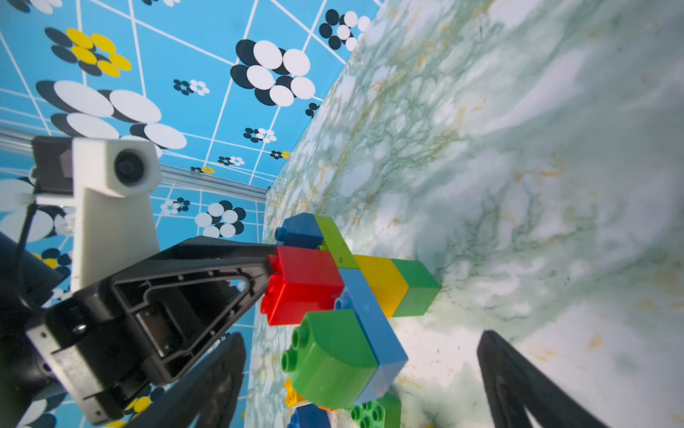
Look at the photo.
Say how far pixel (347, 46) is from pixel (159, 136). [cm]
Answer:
About 56.9 centimetres.
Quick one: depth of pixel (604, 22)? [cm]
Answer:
About 13.8 centimetres.
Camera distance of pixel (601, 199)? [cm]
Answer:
About 12.7 centimetres.
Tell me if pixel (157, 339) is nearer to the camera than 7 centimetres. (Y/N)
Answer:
N.
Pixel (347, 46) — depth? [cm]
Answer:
About 46.6 centimetres.
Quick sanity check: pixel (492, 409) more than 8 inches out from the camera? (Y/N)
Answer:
N.
